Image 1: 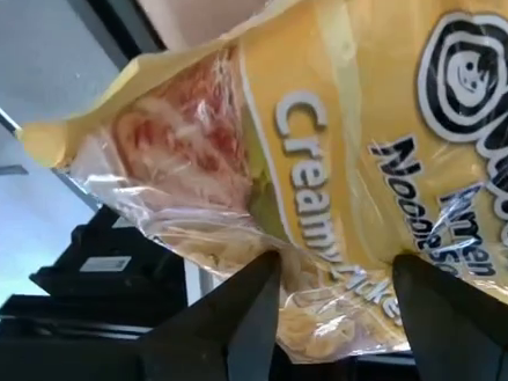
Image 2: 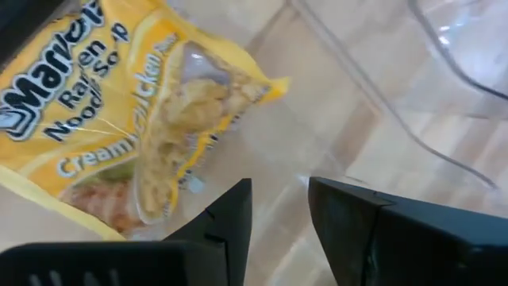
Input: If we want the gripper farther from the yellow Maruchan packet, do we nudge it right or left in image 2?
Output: right
